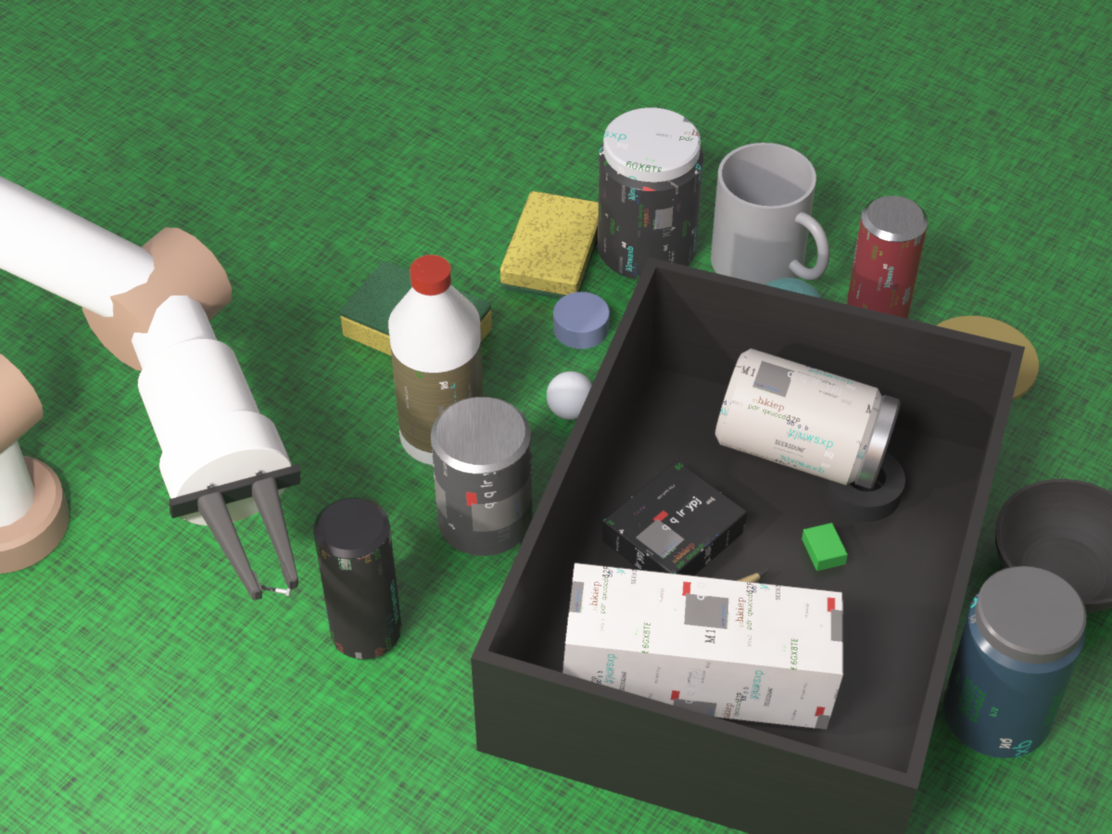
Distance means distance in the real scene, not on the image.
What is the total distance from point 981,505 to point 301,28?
90.4 centimetres

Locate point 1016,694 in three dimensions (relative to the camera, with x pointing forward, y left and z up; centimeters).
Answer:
(123.3, -30.9, -18.7)

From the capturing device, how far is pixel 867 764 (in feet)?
3.82

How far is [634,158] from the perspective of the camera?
4.990 feet

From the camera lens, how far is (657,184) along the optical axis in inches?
60.02

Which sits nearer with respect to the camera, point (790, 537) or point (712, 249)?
point (790, 537)

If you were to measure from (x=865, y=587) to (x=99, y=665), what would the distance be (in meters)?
0.58

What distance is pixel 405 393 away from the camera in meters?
1.43

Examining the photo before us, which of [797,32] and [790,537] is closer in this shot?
[790,537]

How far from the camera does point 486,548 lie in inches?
55.32

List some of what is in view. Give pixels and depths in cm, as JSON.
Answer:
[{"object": "mug", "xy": [765, 230], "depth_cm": 154.7}, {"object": "cylinder", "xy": [581, 320], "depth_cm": 155.2}]

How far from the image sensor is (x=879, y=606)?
54.46 inches

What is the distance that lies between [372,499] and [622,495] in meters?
0.20

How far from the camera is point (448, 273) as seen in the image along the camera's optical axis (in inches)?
53.31

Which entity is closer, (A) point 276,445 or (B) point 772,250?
(A) point 276,445

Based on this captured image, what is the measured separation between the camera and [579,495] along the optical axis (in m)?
1.39

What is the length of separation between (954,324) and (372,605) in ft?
1.91

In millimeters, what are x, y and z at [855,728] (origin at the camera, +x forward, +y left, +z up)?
(1314, -215, -223)
